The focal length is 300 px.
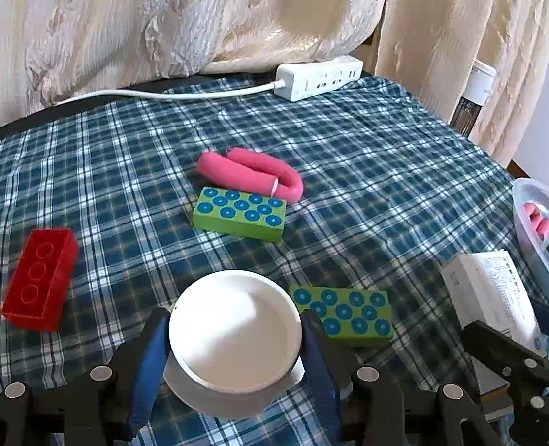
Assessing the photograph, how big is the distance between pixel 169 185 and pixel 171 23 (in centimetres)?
20.5

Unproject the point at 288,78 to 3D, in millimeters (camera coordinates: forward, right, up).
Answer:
(346, 22, 179)

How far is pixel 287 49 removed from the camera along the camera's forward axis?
35.2 centimetres

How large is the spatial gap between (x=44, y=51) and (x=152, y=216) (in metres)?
0.274

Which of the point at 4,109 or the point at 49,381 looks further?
the point at 4,109

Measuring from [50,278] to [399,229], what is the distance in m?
0.247

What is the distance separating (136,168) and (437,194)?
0.285 meters

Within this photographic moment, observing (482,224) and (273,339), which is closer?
(273,339)

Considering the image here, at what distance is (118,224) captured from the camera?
0.193 meters

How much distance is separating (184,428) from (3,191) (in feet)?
0.843

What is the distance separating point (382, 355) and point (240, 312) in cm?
9.8

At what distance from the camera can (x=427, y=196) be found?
0.877 feet

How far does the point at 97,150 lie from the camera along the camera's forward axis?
0.250 m

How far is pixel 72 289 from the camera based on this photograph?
0.500 ft

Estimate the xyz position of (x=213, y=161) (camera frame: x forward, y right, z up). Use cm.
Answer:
(21.9, -4.5, 4.6)

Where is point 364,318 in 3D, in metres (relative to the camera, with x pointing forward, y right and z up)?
(0.156, 0.051, -0.051)

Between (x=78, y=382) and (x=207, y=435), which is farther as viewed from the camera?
(x=207, y=435)

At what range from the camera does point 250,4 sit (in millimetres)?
354

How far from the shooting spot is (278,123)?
0.318m

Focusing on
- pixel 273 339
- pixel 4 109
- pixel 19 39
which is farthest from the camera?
pixel 4 109

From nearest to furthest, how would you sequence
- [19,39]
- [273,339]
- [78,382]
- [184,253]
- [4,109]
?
[78,382]
[273,339]
[184,253]
[19,39]
[4,109]

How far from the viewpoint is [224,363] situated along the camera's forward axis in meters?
0.099

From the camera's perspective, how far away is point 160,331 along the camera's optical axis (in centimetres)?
9.6
